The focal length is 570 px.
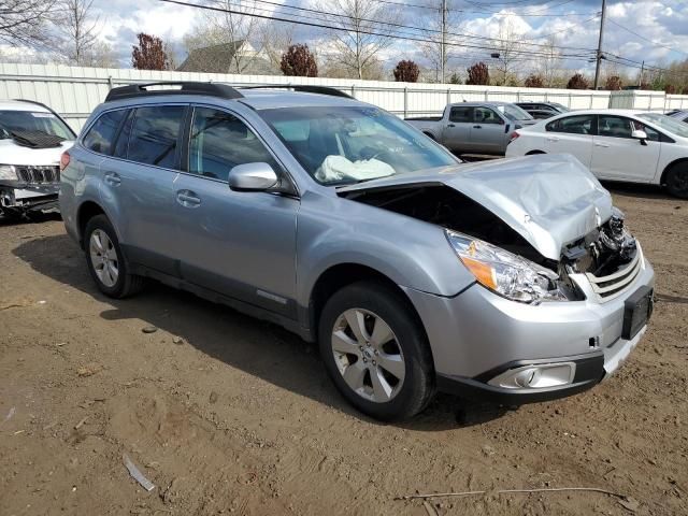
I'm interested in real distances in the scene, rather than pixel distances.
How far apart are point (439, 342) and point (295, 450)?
3.10ft

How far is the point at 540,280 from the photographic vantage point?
2.71 m

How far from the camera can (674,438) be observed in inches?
115

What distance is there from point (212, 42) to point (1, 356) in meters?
47.0

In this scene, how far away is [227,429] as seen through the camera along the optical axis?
3.13 meters

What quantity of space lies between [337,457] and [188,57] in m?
54.2

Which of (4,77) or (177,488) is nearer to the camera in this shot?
(177,488)

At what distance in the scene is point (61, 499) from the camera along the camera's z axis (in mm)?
2602

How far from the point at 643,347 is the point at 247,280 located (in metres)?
2.77

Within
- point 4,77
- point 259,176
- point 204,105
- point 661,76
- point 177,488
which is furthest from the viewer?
point 661,76

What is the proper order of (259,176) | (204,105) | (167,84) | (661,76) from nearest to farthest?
(259,176) < (204,105) < (167,84) < (661,76)

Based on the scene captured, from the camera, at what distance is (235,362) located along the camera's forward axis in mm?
3920

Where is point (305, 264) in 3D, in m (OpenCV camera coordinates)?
(-0.22, 0.04, 3.29)

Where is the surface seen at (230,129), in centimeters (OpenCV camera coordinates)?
(-78, -88, 389)

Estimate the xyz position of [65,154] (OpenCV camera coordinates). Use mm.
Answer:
(-2775, -1032, 5621)

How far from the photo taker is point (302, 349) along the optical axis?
4117mm

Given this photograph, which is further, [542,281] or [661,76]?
[661,76]

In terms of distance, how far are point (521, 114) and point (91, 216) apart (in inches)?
548

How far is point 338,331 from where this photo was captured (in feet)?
10.4

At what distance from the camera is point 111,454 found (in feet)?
9.62

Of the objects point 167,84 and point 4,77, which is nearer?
point 167,84

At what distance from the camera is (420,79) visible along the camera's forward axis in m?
48.8

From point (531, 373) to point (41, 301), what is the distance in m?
4.55
